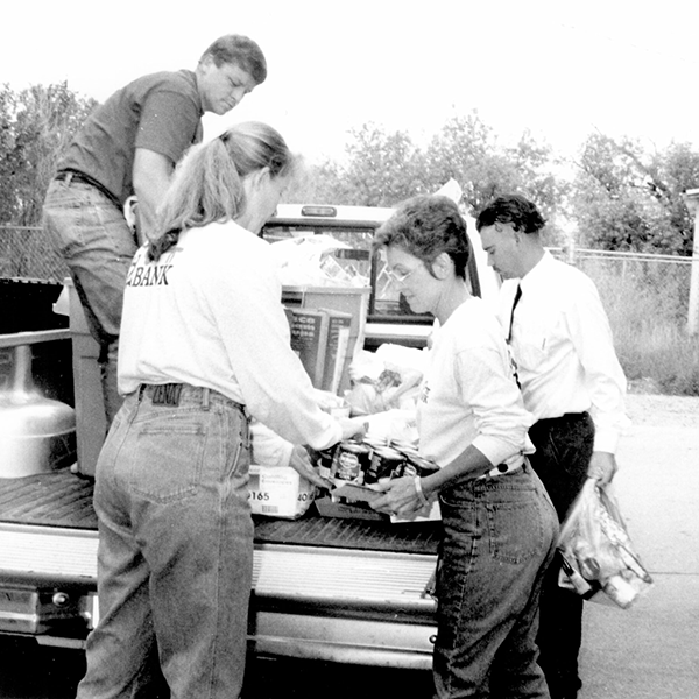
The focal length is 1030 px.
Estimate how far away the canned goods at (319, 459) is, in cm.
345.8
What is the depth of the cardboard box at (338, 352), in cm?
420.7
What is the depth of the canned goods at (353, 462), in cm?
325.6
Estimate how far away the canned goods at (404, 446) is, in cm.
341.8
